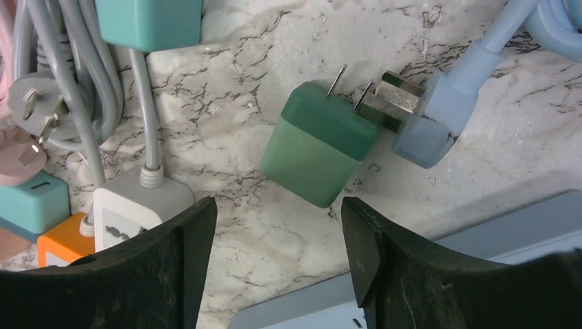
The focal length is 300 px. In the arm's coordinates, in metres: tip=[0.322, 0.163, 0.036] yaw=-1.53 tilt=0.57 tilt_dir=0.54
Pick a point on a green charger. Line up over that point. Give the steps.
Green charger: pixel (322, 142)
Spot straight below the gripper: (292, 184)
Gap right in the picture ≈ 0.021 m
Gap up in the picture ≈ 0.035 m
Picture right, in the arm's axes = (cos(yaw), sin(yaw)) = (cos(-1.53), sin(-1.53)) = (0.041, -0.999)
Picture up, in the arm's axes = (-sin(yaw), cos(yaw)) = (0.999, 0.041)
Move = gap right × picture right + gap up × picture up = 0.021 × (0.041, -0.999) + 0.035 × (0.999, 0.041) = (0.036, -0.020) m
Goal = tip + move = (0.322, 0.163) + (0.036, -0.020) = (0.358, 0.143) m
Distance to move = √(0.036² + (-0.020)²) = 0.041 m
Already lined up (within 0.02 m)? 0.041 ≥ 0.02, so no
